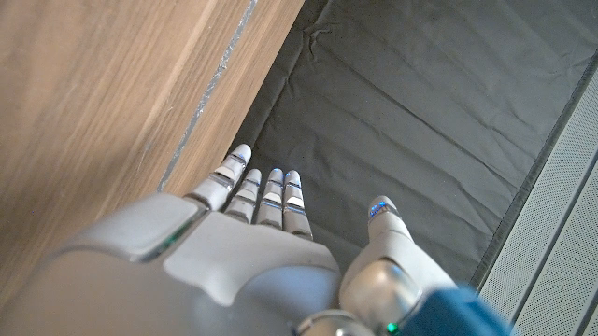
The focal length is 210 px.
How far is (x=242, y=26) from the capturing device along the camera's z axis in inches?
10.77

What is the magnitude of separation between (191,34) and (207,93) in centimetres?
9.3

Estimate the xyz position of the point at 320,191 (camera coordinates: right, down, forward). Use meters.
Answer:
(0.049, 0.040, 0.560)

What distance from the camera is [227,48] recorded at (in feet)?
0.86

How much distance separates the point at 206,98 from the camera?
275mm

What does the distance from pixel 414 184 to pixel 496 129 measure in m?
0.29

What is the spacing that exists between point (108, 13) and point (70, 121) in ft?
0.20

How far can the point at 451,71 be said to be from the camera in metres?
0.58

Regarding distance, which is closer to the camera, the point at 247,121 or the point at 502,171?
the point at 247,121

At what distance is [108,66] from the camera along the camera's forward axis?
0.13m

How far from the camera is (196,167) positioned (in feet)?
1.22

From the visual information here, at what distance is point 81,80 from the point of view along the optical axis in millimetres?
120

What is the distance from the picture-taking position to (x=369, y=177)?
574 millimetres

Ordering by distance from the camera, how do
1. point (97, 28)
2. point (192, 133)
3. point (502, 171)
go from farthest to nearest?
1. point (502, 171)
2. point (192, 133)
3. point (97, 28)

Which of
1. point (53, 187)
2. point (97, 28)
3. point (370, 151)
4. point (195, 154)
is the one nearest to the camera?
point (97, 28)

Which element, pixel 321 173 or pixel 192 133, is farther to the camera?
pixel 321 173

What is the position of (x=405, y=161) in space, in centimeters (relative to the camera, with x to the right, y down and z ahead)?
(28.6, -3.7, 58.4)

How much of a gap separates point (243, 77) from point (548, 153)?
904 mm

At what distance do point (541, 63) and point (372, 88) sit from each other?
0.52 m

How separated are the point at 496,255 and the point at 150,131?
906 mm

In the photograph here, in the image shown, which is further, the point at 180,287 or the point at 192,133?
the point at 192,133

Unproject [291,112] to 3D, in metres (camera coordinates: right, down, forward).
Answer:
(-0.029, -0.150, 0.538)

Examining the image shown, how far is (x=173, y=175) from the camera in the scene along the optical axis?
0.969 feet
